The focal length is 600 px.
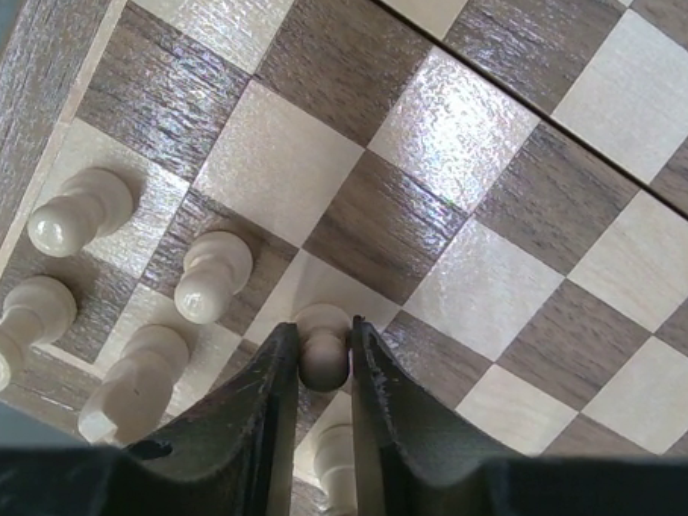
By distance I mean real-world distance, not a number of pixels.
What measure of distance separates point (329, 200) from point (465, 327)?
0.164ft

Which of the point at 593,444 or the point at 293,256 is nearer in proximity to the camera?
the point at 293,256

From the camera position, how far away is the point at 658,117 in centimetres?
13.7

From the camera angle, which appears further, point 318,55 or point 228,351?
point 228,351

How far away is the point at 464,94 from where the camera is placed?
0.14 metres

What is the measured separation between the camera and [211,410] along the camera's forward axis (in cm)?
8.9

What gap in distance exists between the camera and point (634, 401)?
16.6cm

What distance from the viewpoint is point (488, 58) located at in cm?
13.2

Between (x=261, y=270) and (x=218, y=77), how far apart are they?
4.8cm

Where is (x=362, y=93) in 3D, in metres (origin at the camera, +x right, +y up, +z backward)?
(0.004, 0.038, -0.135)

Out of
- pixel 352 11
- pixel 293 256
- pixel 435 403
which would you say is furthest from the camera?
pixel 293 256

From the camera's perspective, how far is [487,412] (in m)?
0.17

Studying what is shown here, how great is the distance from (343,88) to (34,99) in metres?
0.07

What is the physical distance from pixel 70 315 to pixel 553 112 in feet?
0.42

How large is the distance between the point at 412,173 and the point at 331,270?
3.2 cm

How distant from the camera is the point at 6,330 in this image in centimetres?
13.0

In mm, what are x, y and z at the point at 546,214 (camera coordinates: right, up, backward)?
(50, 11, -145)

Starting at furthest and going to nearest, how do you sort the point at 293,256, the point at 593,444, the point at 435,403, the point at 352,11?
the point at 593,444 → the point at 293,256 → the point at 352,11 → the point at 435,403

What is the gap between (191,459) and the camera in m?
0.07

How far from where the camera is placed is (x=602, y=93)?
135mm

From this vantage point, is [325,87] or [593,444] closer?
[325,87]

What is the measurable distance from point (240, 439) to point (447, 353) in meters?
0.09

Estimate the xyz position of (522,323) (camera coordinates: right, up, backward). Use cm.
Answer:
(4.7, -1.7, -15.7)
